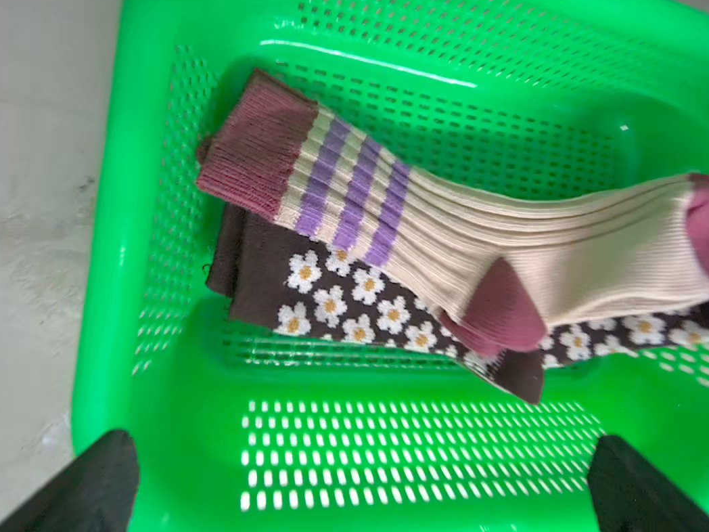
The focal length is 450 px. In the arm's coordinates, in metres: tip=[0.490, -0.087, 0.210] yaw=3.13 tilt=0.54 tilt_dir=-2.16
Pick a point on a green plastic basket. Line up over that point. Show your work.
Green plastic basket: pixel (540, 81)
Spot straight below the gripper: (290, 302)
Gap right in the image ≈ 0.165 m
Gap up in the image ≈ 0.119 m
Image right, in the arm's axes = (cos(yaw), sin(yaw)) = (cos(3.13), sin(3.13)) = (-1.000, 0.012)
Image up, in the arm's axes = (-sin(yaw), cos(yaw)) = (-0.012, -1.000)
Move = gap right * image right + gap up * image up = 0.165 * (-1.000, 0.012) + 0.119 * (-0.012, -1.000) = (-0.166, -0.117) m
Target = tip + move = (0.490, -0.087) + (-0.166, -0.117) = (0.324, -0.204) m
Length of the move = sqrt((-0.166)^2 + (-0.117)^2) = 0.203 m
Lined up to begin with (within 0.02 m)? 0.203 >= 0.02, so no
